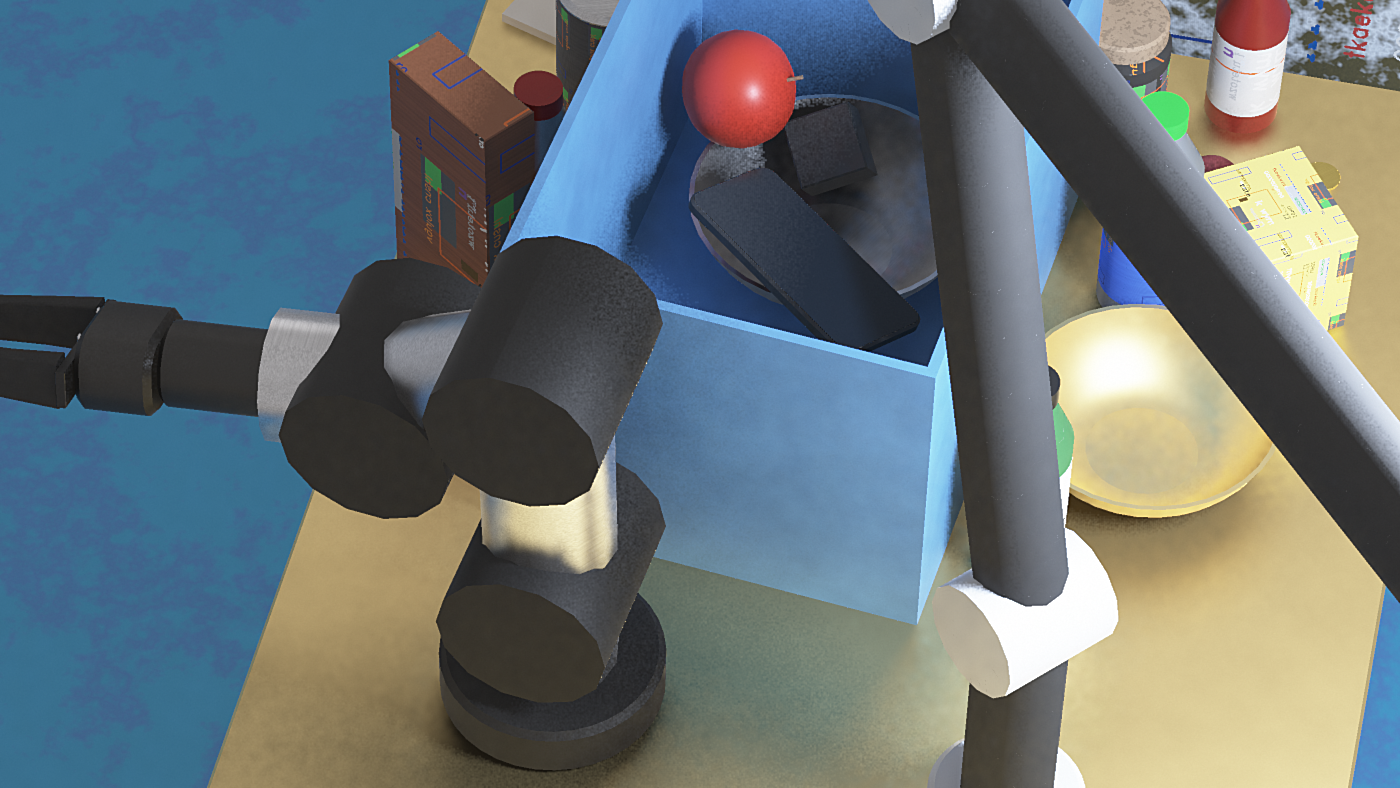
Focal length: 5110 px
Question: How far off is pixel (765, 152) from the bowl located at (1150, 415)?
Answer: 0.30 m

Question: Along the viewing direction, how far away is pixel (1337, 255)?
Answer: 3.10 m

Question: Depth ordering question: pixel (4, 627) in front of the phone located at (803, 261) relative to the camera?
Answer: no

Question: Say the depth of the bowl located at (1150, 415).
Answer: 3.10 m

